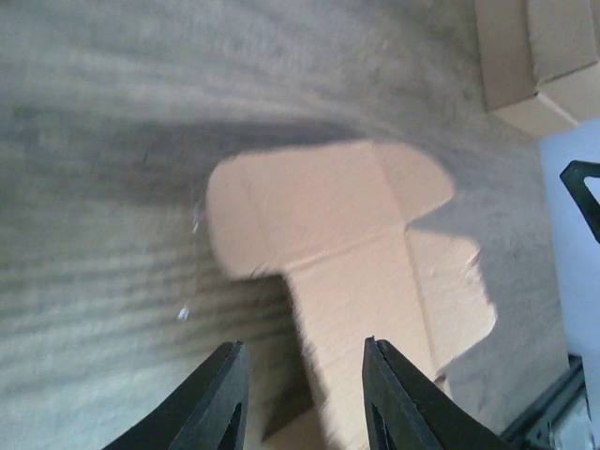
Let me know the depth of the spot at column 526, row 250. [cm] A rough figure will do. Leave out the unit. 53
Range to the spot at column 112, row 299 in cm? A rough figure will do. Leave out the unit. 18
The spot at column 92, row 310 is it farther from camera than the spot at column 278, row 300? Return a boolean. False
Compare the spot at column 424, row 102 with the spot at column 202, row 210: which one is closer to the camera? spot at column 202, row 210
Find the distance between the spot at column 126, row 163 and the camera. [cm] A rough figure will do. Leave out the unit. 19
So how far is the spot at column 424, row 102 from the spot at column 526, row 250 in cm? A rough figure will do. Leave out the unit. 29
